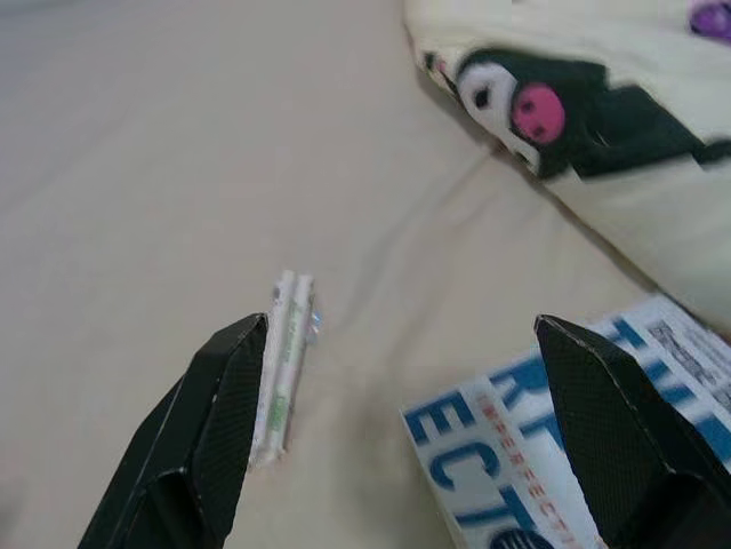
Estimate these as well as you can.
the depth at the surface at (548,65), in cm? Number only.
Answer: 33.0
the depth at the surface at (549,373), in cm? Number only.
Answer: 10.8
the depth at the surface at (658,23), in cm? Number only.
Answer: 36.9
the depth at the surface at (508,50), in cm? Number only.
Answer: 36.8
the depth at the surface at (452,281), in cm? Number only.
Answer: 36.1
